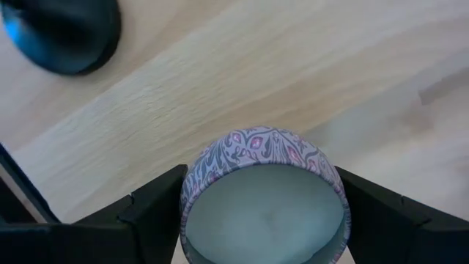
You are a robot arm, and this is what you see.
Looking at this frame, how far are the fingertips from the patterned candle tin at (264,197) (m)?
0.031 m
